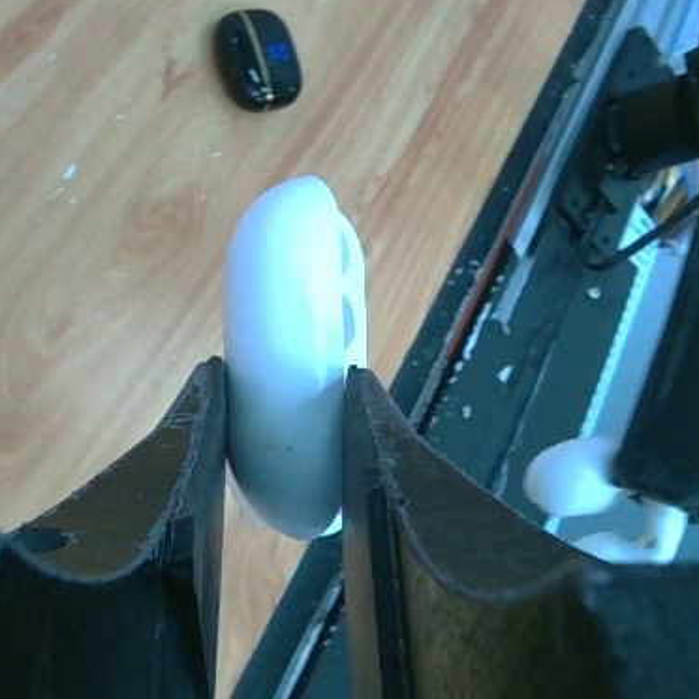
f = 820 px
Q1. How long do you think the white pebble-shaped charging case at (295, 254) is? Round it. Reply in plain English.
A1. Based on the photo, the length of the white pebble-shaped charging case at (295, 254) is estimated at 6 centimeters.

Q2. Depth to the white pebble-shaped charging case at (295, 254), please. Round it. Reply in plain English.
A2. From the viewpoint of this photo, the white pebble-shaped charging case at (295, 254) is 14 centimeters away.

